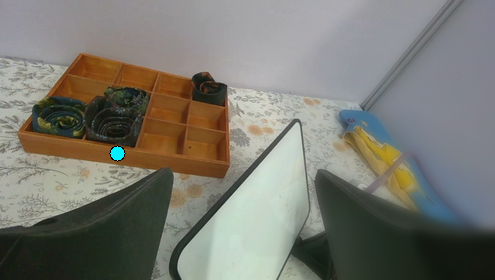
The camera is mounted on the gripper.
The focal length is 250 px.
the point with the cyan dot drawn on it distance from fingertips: 364 mm.
